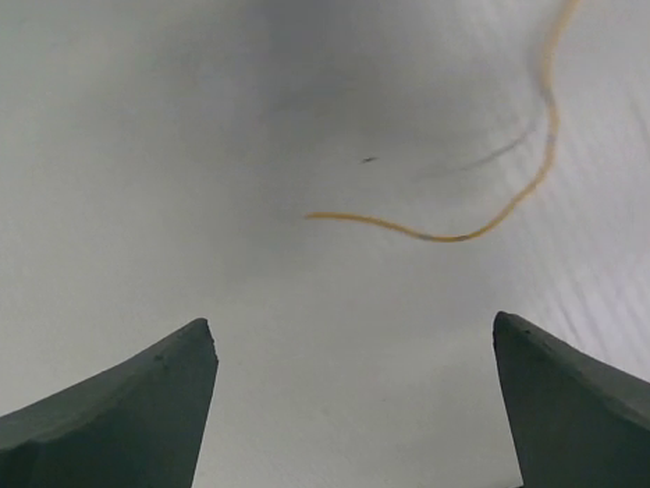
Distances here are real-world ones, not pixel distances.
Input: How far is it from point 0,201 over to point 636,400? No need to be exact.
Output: It's about 22 cm.
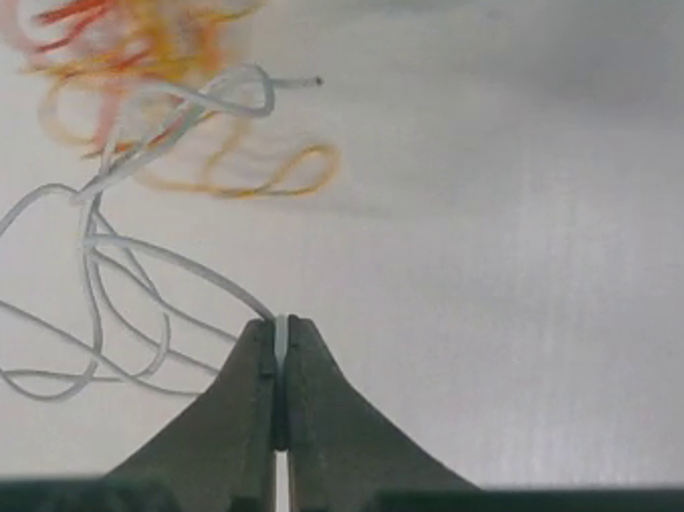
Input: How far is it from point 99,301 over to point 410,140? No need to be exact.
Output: It's about 14 cm.
